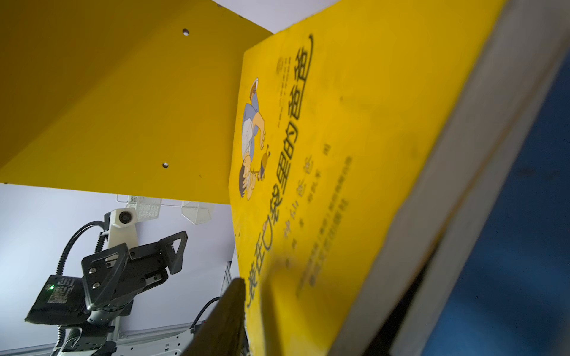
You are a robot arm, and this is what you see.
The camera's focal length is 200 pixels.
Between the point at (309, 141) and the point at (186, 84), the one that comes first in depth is the point at (309, 141).
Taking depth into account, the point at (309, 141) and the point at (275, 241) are 4.7 centimetres apart.
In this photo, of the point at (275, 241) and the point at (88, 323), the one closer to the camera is the point at (275, 241).
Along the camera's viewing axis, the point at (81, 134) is 19.2 centimetres out.
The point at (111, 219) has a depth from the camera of 34.9 centimetres.
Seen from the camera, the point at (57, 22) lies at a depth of 16.5 centimetres.
